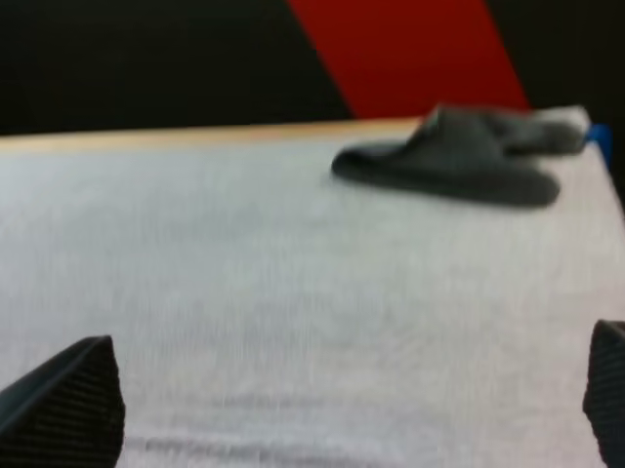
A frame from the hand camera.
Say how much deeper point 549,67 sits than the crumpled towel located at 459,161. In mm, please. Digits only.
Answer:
433
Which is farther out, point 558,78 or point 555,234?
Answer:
point 558,78
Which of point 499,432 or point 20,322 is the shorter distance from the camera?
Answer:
point 499,432
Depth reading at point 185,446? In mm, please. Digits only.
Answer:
432
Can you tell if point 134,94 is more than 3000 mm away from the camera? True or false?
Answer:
false
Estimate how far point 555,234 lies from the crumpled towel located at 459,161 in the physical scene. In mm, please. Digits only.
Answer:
117
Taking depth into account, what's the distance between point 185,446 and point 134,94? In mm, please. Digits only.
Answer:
919
